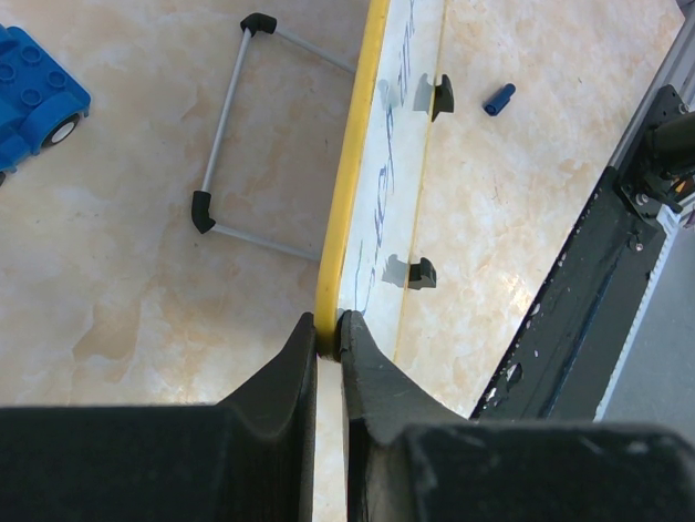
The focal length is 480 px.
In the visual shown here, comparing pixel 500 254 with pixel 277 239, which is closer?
pixel 277 239

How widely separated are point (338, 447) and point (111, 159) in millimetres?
230

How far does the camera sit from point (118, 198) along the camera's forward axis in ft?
0.881

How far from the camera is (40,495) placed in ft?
0.098

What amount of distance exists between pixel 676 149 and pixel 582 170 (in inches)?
4.60

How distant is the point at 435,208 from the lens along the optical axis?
1.284 feet

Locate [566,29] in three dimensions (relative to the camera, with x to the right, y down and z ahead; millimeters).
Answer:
(235, -249, 519)

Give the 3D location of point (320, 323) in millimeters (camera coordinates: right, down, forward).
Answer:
(-8, 17, 130)

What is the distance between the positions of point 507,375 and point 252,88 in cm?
30.4

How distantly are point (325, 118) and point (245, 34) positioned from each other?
7.7 centimetres

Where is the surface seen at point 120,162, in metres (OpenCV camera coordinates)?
(-0.132, -0.057, 0.271)

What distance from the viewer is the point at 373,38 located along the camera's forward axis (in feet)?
0.475

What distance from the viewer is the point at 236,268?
0.981 feet

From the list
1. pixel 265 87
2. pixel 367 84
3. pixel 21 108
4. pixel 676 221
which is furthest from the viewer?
pixel 676 221

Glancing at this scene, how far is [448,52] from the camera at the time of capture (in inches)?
16.64

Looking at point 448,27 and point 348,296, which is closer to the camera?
point 348,296

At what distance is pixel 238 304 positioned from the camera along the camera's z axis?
0.974 ft

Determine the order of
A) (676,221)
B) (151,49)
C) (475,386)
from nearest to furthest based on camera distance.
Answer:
(151,49)
(475,386)
(676,221)

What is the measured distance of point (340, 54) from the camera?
35.9 centimetres

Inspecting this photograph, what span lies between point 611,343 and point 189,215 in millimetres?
422

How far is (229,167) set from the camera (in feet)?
0.999

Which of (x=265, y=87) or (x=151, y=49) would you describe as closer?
(x=151, y=49)

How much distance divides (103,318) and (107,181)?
78 millimetres
